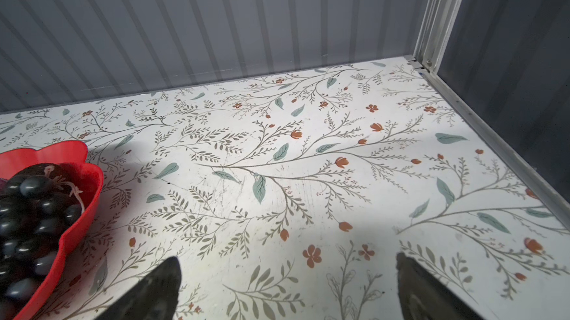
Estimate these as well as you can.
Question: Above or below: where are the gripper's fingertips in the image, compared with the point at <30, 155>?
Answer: Below

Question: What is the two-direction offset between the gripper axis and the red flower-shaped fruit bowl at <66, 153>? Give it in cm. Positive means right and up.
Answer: (-26.7, -3.9)

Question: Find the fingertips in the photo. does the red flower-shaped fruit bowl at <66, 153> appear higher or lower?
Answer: Higher

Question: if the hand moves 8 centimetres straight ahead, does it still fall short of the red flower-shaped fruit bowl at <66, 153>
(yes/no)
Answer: Yes

